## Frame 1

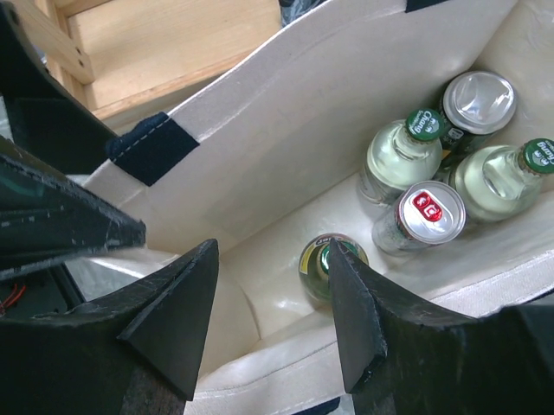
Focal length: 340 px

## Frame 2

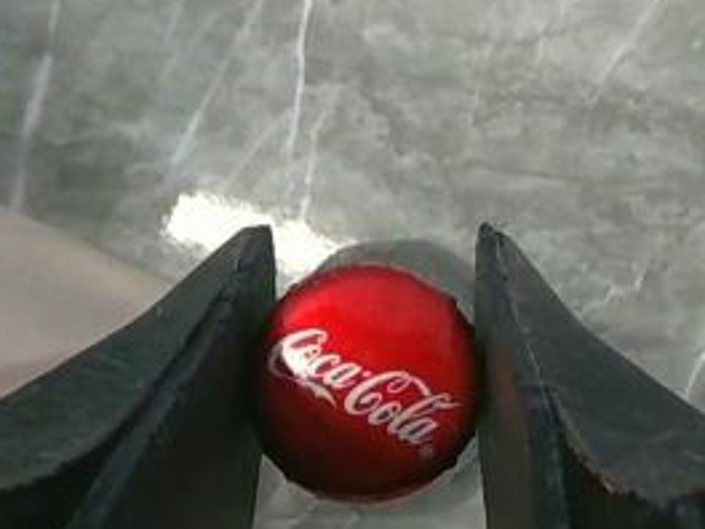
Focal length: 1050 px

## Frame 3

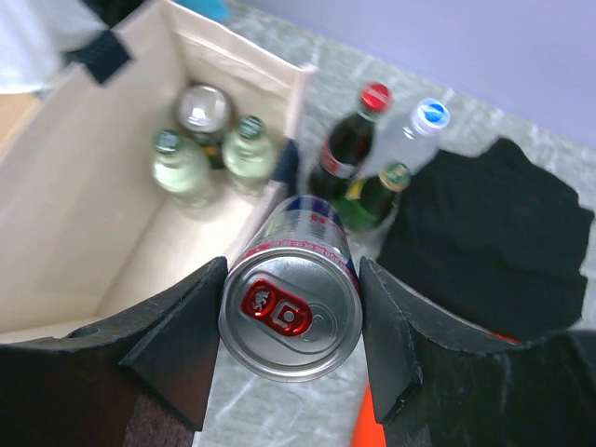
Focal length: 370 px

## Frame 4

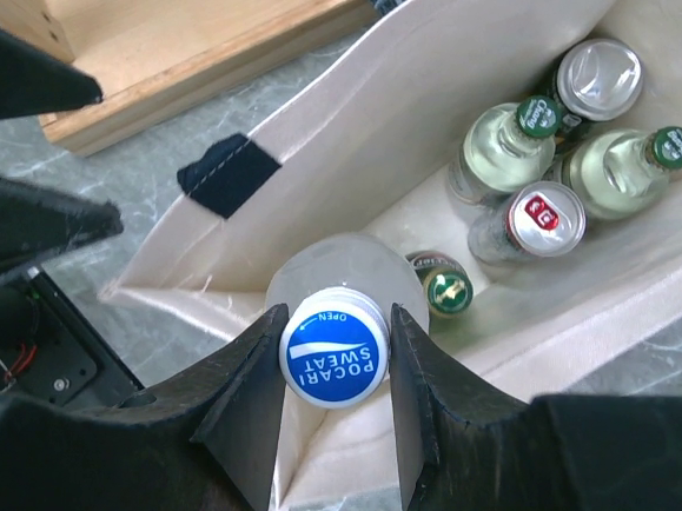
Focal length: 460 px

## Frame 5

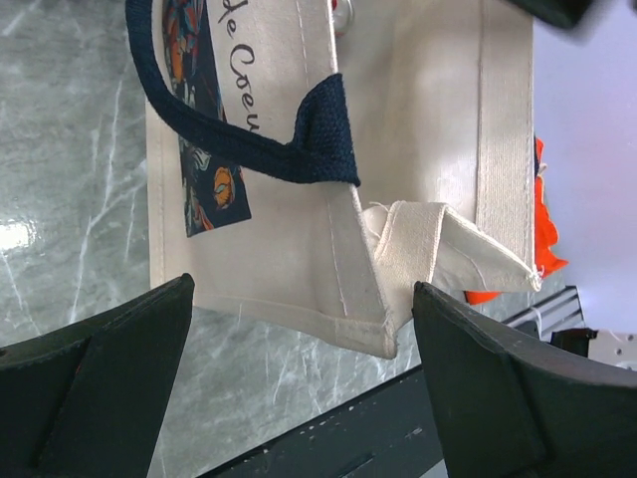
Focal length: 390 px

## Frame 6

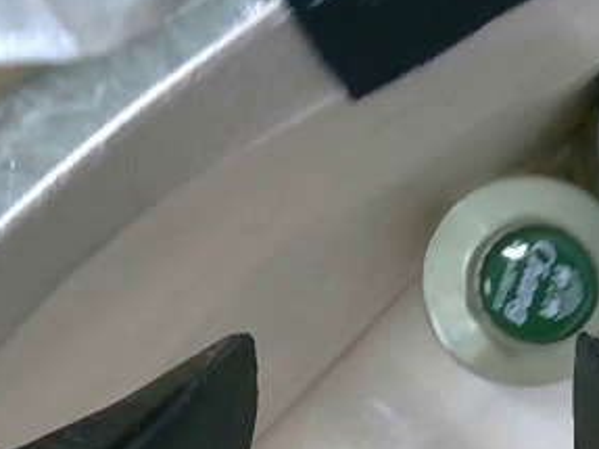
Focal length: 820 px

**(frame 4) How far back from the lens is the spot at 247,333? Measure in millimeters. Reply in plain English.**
The depth is 117 millimeters.

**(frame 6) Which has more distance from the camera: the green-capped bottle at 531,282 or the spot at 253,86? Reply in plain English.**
The green-capped bottle at 531,282 is the farther one.

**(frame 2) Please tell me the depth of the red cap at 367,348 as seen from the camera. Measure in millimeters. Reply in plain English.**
I'd estimate 120 millimeters.

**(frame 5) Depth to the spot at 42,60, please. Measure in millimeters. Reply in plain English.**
Estimated at 294 millimeters.

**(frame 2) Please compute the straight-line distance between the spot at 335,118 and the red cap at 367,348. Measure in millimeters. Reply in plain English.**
It's about 264 millimeters.

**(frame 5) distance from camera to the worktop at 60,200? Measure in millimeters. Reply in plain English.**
Around 290 millimeters.

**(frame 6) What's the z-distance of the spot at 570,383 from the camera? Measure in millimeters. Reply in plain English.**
Approximately 329 millimeters.

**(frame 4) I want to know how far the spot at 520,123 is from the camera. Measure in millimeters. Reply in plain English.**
278 millimeters from the camera.

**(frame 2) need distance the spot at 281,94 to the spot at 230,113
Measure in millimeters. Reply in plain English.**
roughly 20 millimeters

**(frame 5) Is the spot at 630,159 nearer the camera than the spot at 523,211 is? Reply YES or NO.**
NO.

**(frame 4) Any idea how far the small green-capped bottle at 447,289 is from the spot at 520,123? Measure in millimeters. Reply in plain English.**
It comes to 114 millimeters.

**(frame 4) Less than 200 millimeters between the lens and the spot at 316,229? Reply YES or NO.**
NO.

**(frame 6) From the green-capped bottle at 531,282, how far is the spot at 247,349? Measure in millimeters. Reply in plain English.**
It's about 67 millimeters.

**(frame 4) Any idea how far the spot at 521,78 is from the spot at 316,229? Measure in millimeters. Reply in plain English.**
Somewhere around 178 millimeters.

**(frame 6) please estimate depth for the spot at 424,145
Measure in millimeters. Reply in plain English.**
Roughly 181 millimeters from the viewpoint.

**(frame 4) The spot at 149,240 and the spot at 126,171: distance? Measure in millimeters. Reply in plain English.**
It comes to 313 millimeters.

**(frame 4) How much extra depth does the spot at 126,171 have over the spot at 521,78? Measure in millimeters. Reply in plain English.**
That's about 155 millimeters.

